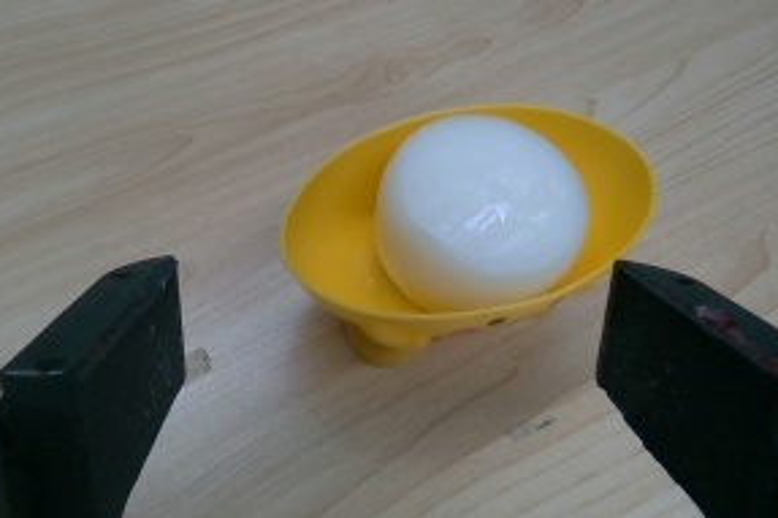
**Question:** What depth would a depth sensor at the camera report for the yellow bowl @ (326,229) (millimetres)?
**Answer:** Roughly 200 millimetres

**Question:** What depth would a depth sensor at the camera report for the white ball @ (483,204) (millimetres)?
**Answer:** Roughly 174 millimetres

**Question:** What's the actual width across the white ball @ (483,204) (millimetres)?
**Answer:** Roughly 63 millimetres

